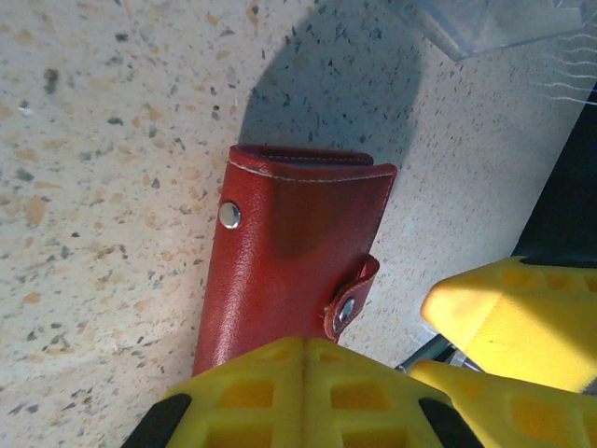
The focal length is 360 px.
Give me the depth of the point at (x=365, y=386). ~7.0 centimetres
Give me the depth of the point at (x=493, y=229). ~40.0 centimetres
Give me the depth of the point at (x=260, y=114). ~10.0 centimetres
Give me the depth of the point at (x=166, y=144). ~8.4 centimetres
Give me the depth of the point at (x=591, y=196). ~57.0 centimetres
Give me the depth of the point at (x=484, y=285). ~12.0 centimetres
